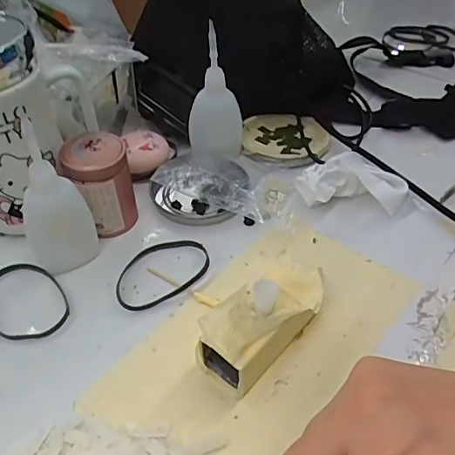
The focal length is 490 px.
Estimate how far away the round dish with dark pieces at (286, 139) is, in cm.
44.4
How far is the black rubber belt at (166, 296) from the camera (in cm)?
33.6
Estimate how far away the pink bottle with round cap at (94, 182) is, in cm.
35.7
